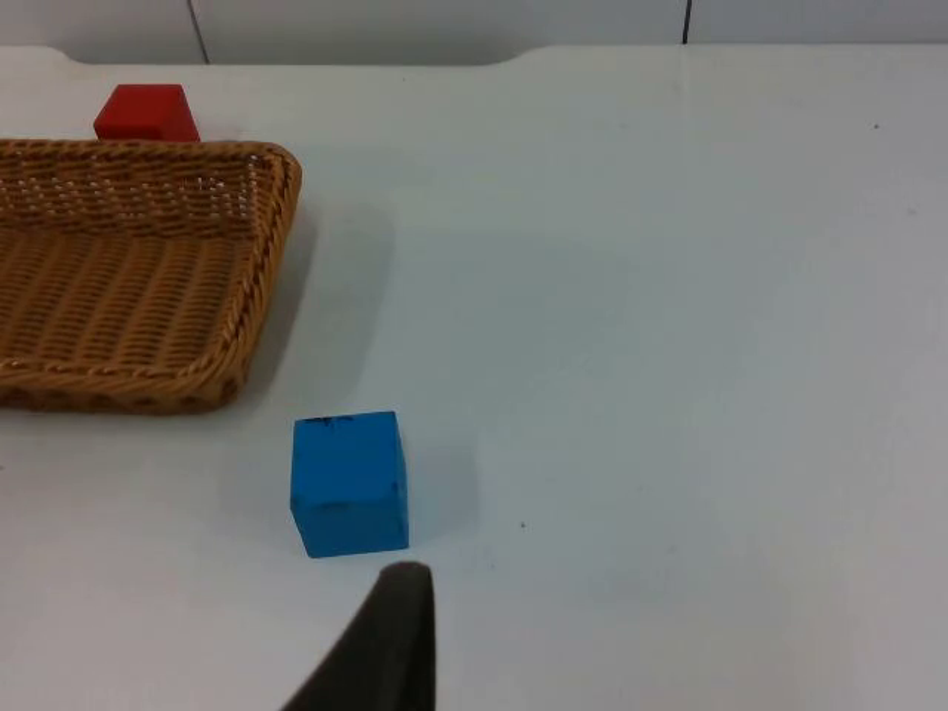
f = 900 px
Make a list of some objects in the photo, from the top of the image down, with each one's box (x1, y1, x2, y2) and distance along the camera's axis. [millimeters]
1. red cube: [93, 84, 200, 142], 622 mm
2. brown wicker basket: [0, 141, 302, 413], 562 mm
3. blue cube: [290, 412, 409, 557], 400 mm

